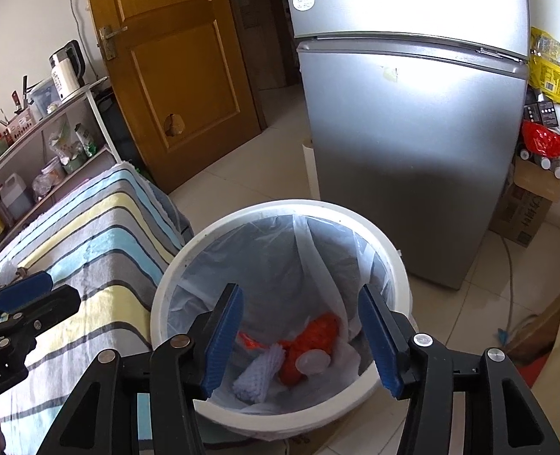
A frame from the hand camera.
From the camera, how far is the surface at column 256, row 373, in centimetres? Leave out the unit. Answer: 27.5
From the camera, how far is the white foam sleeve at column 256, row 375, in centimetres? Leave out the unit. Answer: 27.1
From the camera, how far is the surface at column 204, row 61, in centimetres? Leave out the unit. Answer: 117.4
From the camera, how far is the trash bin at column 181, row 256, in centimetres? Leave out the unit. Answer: 28.0
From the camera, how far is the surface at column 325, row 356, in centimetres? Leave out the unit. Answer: 31.3
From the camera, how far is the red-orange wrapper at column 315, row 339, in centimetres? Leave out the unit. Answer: 33.0
